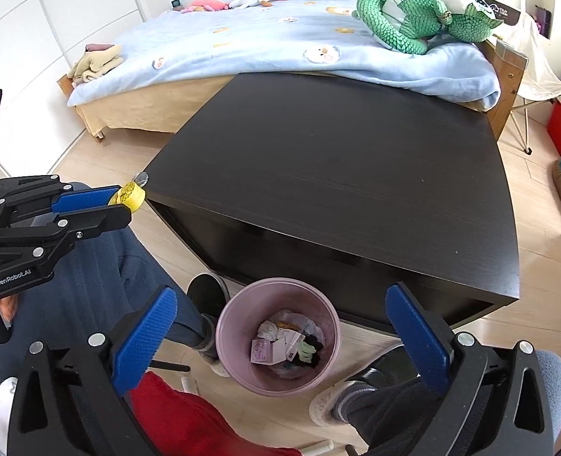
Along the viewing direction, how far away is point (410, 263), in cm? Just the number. 24.4
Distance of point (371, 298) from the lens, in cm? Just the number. 40.8
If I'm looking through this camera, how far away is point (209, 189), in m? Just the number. 0.343
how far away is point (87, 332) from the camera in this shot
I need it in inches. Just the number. 7.6
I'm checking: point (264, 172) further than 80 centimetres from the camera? no
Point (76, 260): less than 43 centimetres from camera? yes
